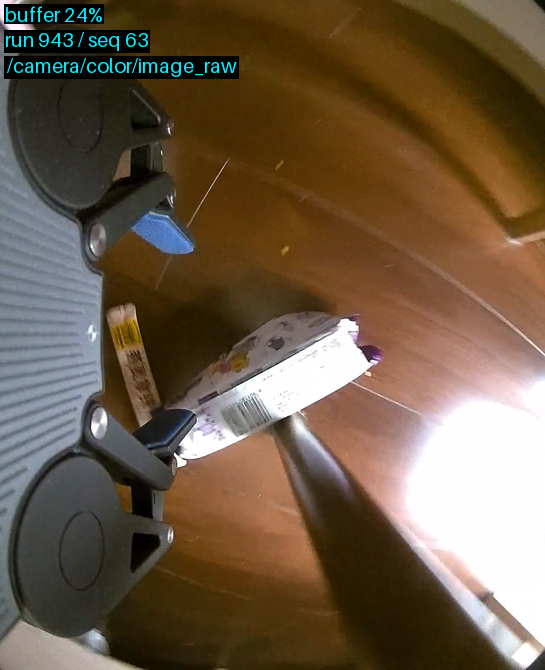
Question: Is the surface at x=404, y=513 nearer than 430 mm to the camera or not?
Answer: yes

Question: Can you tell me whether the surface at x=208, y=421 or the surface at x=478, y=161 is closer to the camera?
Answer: the surface at x=208, y=421

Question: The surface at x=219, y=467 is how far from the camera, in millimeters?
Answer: 291 mm

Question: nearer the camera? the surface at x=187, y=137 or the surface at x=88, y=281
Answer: the surface at x=88, y=281

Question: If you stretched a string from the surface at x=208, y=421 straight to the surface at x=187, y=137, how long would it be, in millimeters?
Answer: 297 mm

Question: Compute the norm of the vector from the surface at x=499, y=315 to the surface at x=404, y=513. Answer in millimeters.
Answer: 275 mm

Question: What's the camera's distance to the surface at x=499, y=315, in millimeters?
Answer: 318 mm

